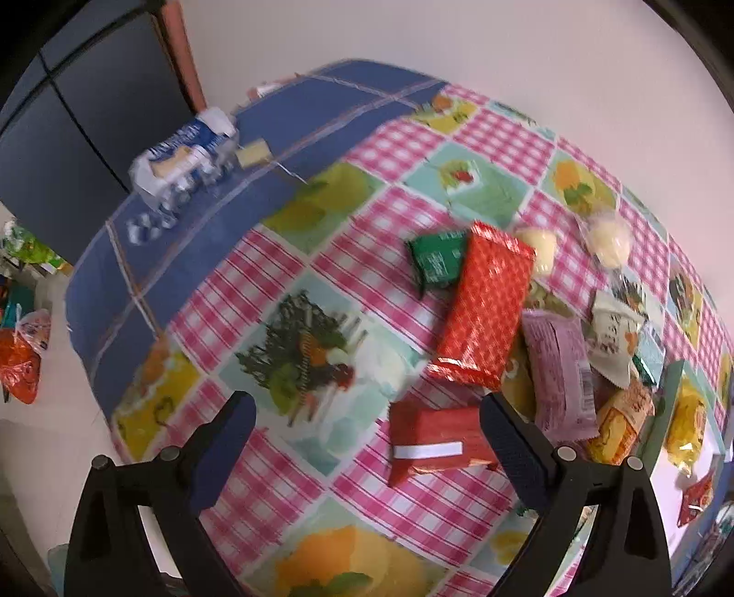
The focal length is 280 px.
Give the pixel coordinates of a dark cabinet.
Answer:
(92, 115)

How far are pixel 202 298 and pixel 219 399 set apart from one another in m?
0.091

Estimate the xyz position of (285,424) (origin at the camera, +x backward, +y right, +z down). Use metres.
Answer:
(-0.187, -0.058, 0.078)

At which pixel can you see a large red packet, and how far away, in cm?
(486, 303), 18.8 cm

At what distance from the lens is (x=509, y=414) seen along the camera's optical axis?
86 millimetres

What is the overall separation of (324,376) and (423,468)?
9.4 cm

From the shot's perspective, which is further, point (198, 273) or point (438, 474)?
point (198, 273)

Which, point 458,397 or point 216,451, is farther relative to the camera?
point 458,397

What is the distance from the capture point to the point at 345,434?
185 mm

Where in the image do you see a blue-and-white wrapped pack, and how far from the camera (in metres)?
[184,156], 0.256 metres

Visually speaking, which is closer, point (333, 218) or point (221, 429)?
point (221, 429)

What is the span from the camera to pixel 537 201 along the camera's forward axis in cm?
25.8

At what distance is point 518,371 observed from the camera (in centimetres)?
19.7

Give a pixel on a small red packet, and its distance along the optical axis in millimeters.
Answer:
(436, 441), 158 millimeters

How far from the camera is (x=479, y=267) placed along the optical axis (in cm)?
19.1

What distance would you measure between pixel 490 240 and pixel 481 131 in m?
0.235

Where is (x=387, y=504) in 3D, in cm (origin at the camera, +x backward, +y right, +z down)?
(-16.5, 1.5, 13.1)

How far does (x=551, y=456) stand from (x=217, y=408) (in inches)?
8.41

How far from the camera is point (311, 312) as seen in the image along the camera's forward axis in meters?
0.216

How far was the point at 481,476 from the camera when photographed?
17.0cm

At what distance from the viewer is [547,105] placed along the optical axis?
0.278m
